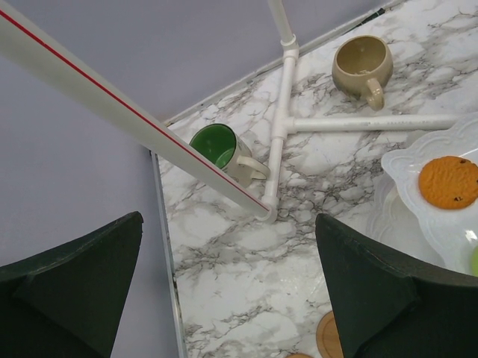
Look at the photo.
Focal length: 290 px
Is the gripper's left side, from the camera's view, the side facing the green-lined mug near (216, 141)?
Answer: yes
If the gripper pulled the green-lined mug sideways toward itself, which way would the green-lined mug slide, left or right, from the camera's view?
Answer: right
